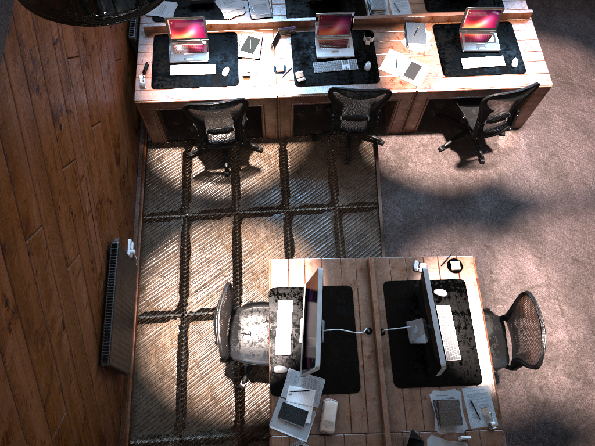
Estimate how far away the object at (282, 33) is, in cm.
524.2
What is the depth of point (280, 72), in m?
5.094
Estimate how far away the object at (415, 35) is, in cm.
528.6
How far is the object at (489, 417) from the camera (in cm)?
382.9
